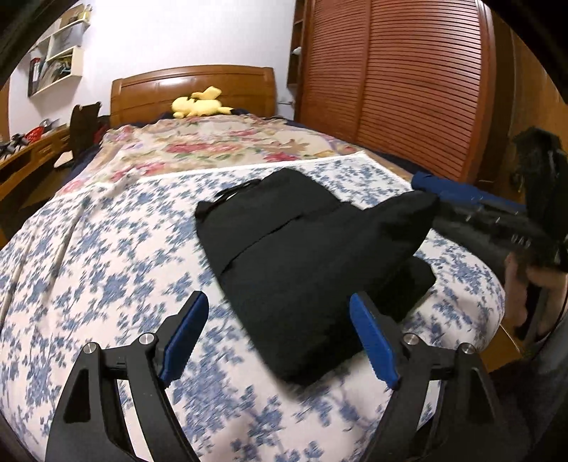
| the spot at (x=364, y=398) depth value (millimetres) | 151 |
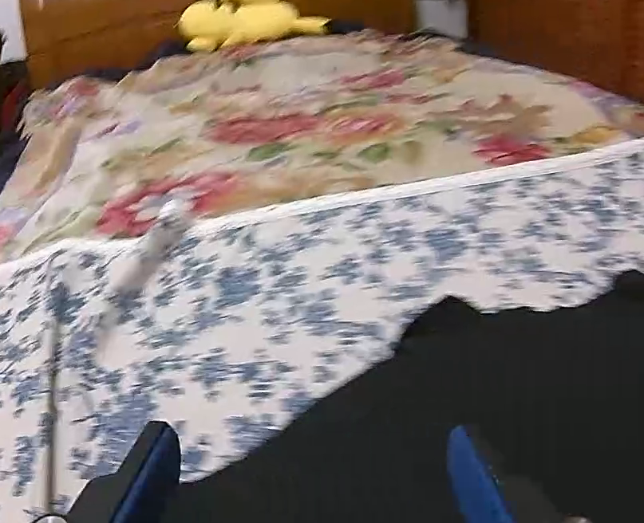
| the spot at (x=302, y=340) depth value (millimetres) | 387 |
